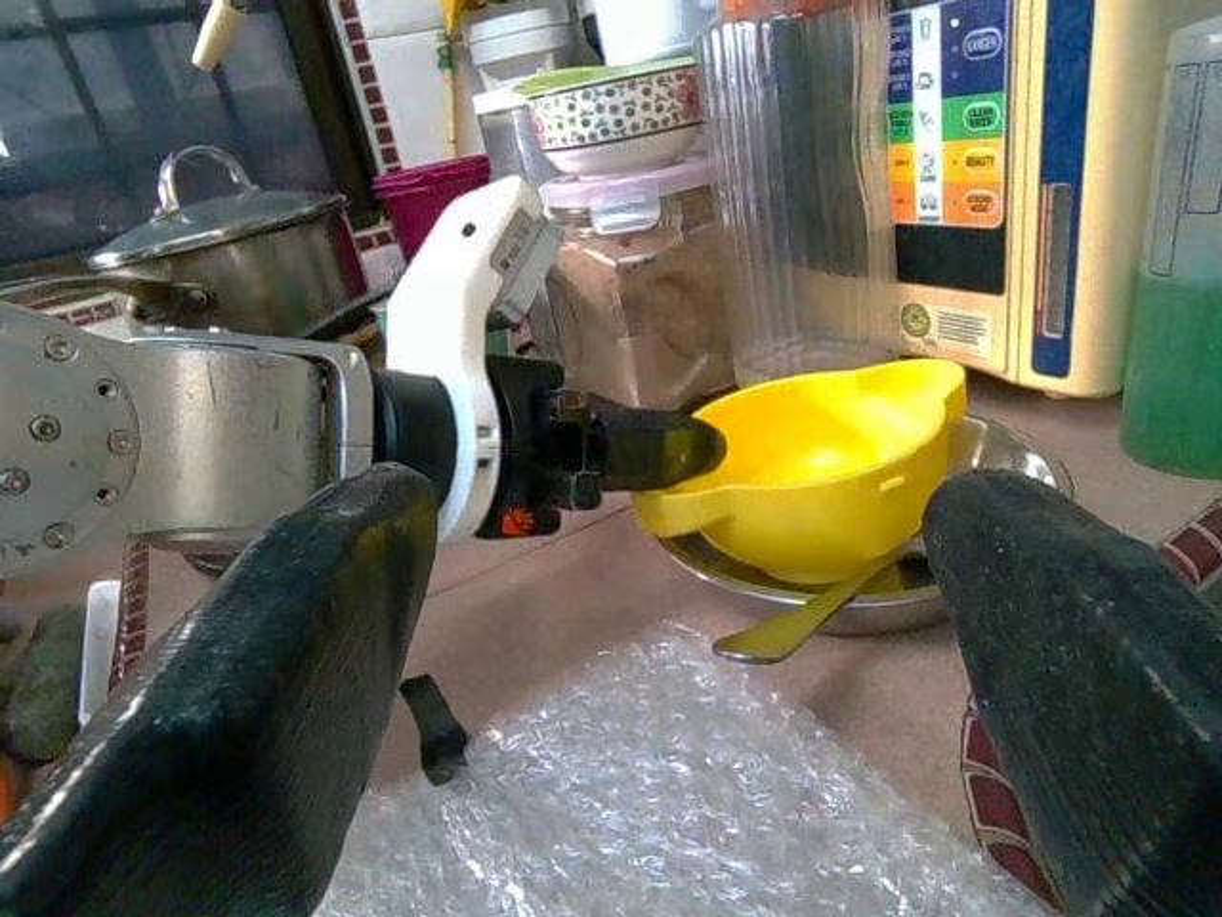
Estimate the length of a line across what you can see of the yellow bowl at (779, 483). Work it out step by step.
True size ≈ 11.2 cm
Endpoints: (637, 504), (948, 460)
Size in pixels = √((948 - 637)² + (504 - 460)²) = 314 px
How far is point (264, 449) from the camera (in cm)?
18.9
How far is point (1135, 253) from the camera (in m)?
0.317
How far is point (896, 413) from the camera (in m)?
0.320
